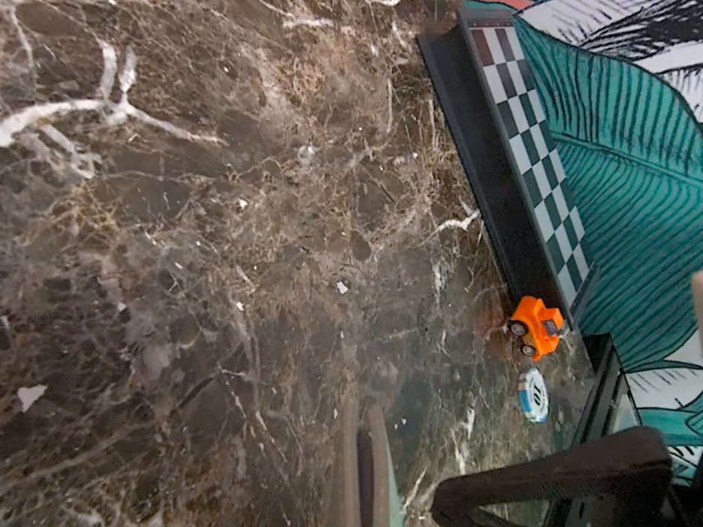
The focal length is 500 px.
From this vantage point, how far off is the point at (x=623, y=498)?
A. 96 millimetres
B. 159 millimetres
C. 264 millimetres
B
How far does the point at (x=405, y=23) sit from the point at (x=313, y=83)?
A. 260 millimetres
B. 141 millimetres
B
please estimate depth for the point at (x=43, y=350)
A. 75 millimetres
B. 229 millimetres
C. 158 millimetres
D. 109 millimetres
C
